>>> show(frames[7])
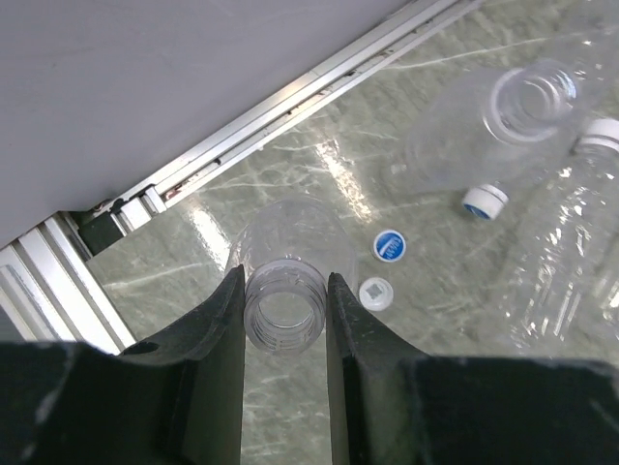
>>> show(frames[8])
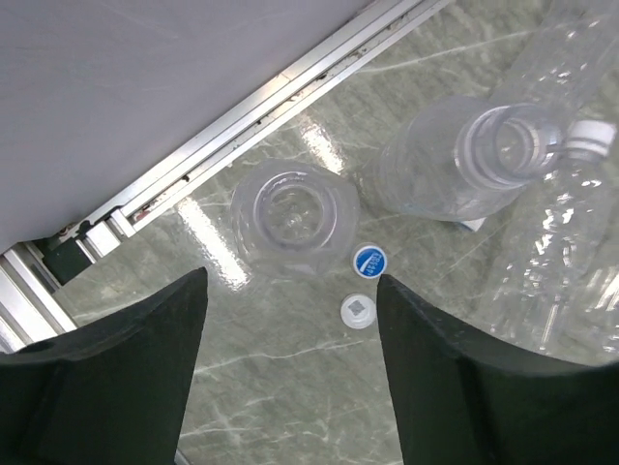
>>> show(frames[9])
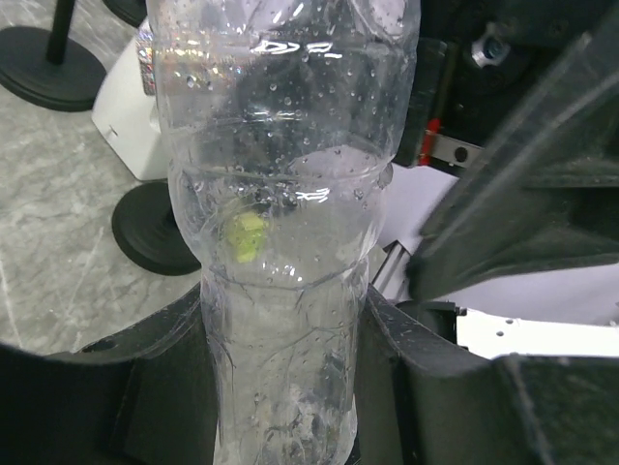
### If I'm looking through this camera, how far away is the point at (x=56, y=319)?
roughly 11.9 inches

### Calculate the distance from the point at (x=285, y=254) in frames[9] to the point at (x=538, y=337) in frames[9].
roughly 12.2 inches

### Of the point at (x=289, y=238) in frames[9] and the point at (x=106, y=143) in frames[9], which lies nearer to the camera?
the point at (x=289, y=238) in frames[9]

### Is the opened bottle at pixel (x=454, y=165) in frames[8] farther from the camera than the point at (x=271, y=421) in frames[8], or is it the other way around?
the point at (x=271, y=421) in frames[8]

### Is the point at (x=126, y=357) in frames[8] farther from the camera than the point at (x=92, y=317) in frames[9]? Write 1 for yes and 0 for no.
0

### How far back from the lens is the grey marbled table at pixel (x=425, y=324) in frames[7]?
roughly 14.1 inches

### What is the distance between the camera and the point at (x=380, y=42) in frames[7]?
roughly 14.3 inches

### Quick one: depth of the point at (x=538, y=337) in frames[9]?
roughly 12.6 inches

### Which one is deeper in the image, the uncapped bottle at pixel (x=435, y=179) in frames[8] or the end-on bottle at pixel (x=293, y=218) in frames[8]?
the end-on bottle

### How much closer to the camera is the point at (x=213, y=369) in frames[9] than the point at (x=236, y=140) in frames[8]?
9.1 inches

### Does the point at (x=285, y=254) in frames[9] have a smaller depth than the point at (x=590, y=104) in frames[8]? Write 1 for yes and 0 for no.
1

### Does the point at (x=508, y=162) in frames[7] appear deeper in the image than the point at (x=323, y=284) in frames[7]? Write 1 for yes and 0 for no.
1

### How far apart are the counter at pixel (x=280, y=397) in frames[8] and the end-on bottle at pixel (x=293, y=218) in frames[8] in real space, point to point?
roughly 6.6 inches

